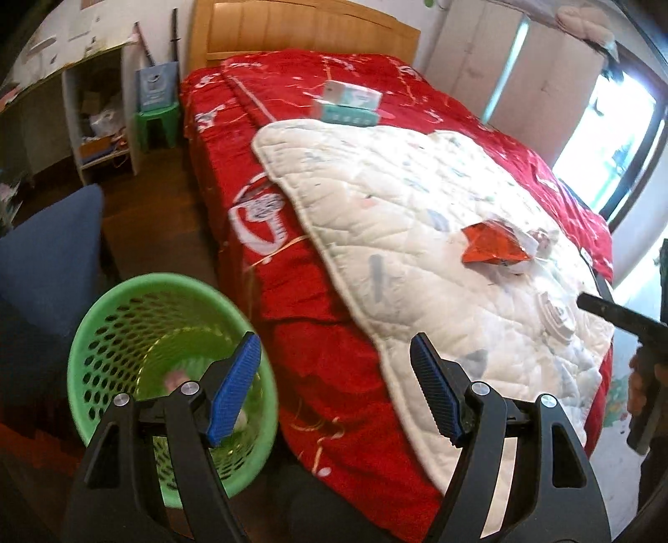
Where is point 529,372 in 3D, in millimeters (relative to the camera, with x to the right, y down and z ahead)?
(203, 108, 197)

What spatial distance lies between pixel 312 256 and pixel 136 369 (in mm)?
364

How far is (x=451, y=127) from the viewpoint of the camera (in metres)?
0.944

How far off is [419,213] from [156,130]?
5.409ft

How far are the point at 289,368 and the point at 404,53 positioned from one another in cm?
236.1

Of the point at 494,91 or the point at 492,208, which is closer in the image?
the point at 492,208

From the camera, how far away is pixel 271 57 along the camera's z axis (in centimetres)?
101.1

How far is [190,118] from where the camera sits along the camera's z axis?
77.1 cm

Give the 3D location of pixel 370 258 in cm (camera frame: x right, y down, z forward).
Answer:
(3.5, -1.1, 25.6)

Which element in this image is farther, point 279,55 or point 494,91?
point 494,91

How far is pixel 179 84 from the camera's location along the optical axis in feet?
3.343

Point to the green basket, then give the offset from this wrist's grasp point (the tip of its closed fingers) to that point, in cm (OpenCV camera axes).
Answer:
(125, 334), offset (-29.7, 5.6, 13.3)

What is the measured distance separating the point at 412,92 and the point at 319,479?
1.768 metres

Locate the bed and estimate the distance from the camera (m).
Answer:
(292, 292), 0.304 m

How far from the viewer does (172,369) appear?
0.401m

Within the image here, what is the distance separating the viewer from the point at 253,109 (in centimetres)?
55.6

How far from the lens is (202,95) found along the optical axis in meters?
0.759

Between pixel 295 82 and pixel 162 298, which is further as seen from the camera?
pixel 295 82

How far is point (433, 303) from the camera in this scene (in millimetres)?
225
